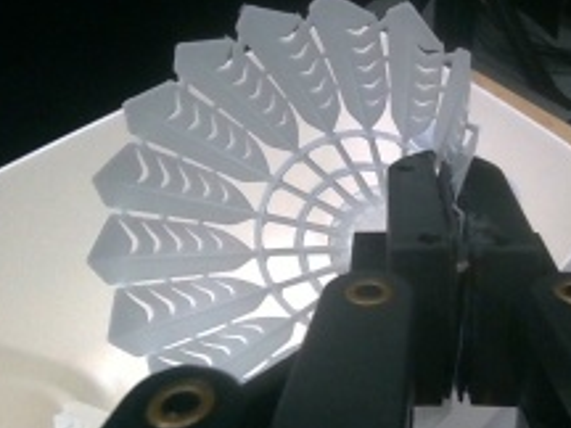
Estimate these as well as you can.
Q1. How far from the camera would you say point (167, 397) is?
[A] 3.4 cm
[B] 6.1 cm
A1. [B] 6.1 cm

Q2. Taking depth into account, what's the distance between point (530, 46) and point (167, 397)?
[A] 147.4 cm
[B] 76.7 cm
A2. [A] 147.4 cm

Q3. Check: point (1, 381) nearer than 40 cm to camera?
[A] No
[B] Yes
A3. [B] Yes

